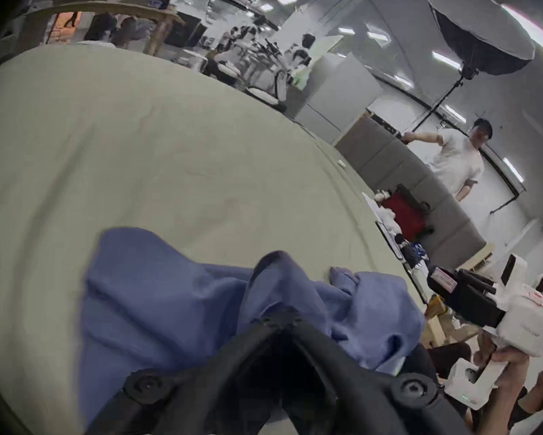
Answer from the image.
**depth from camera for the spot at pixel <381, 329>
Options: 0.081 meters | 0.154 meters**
0.154 meters

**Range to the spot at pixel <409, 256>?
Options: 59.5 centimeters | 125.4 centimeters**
59.5 centimeters

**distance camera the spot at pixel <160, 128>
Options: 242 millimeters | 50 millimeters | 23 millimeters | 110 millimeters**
242 millimeters

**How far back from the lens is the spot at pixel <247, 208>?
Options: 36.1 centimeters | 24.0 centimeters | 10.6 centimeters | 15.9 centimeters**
24.0 centimeters

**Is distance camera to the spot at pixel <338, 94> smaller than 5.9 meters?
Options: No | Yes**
Yes

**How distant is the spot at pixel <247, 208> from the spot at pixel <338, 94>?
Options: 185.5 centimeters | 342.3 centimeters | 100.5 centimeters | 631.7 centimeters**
342.3 centimeters

